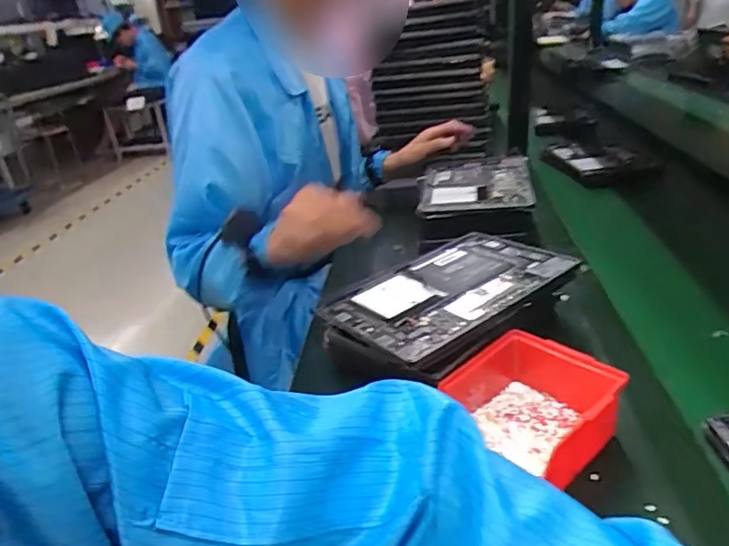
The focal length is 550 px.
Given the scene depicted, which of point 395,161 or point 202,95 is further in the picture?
point 395,161

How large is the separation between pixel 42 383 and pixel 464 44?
3.874 feet

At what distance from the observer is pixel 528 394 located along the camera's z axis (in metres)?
0.552

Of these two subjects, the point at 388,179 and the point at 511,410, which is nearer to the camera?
the point at 511,410

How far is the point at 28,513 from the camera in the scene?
204mm

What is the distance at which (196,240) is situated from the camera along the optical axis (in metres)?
0.757

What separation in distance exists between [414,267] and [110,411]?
18.96 inches

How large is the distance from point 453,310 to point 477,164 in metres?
0.510

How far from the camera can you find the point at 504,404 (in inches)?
21.48

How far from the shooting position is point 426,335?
0.532 m

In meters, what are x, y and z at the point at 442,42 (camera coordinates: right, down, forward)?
(0.173, -0.509, 1.212)

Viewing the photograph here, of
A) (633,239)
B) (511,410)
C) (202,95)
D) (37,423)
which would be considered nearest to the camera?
(37,423)

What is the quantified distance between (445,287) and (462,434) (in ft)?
1.157

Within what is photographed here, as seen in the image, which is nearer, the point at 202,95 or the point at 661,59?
the point at 202,95

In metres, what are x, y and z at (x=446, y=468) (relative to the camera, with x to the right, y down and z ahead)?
(0.041, 0.099, 0.277)

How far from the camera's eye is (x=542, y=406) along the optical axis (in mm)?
537

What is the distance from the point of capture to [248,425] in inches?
10.46

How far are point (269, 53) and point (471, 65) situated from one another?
0.576 meters

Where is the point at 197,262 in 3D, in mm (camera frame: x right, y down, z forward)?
(-233, -15, 767)

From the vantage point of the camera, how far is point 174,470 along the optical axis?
236 mm

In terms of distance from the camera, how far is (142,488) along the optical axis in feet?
0.746

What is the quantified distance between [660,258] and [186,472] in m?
0.956

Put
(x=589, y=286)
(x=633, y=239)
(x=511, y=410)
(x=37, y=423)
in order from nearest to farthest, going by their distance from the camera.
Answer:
(x=37, y=423) → (x=511, y=410) → (x=589, y=286) → (x=633, y=239)
